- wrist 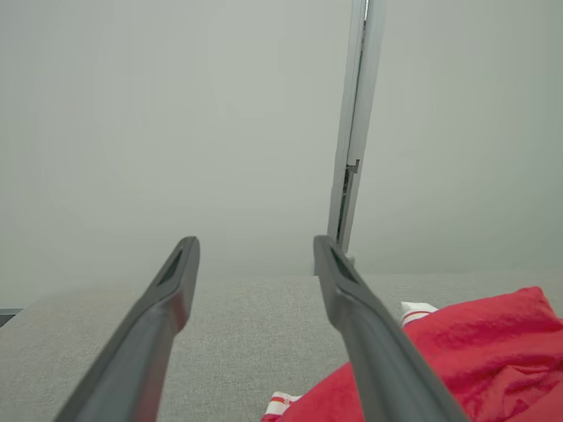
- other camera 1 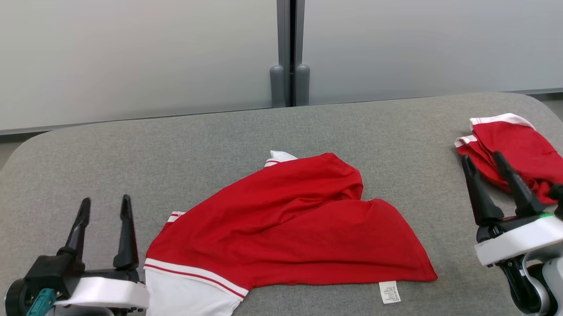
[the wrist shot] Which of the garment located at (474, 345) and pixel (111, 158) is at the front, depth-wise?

The garment located at (474, 345).

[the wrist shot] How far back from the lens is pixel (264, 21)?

614 millimeters.

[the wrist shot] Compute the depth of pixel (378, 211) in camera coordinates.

784 millimeters.

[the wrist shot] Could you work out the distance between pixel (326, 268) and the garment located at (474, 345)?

249 millimeters.

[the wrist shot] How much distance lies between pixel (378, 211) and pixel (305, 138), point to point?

280 millimeters.

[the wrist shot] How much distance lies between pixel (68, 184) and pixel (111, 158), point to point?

125 millimeters.

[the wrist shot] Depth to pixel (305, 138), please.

702 millimeters.

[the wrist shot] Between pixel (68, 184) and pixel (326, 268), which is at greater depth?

Pixel (68, 184).

